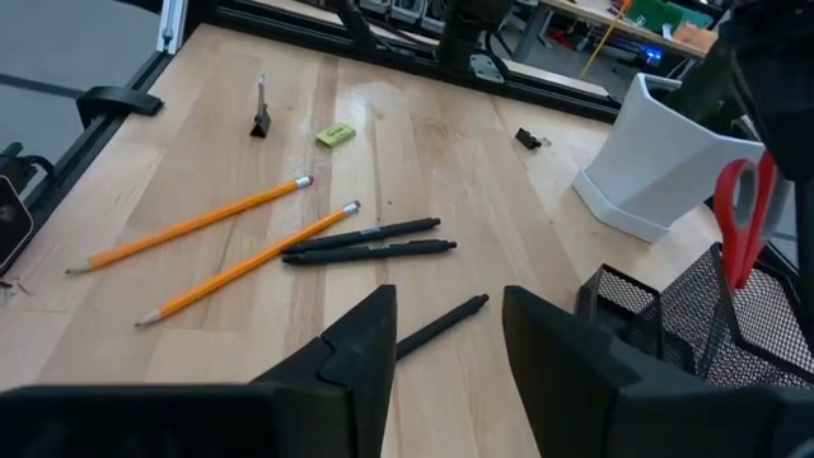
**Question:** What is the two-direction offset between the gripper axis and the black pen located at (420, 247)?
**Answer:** 0.2 cm left; 7.7 cm down

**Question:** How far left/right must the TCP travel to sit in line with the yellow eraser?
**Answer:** 8.4 cm left

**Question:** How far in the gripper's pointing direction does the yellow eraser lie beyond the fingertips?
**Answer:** 34.5 cm

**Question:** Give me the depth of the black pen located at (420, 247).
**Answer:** 34.2 cm

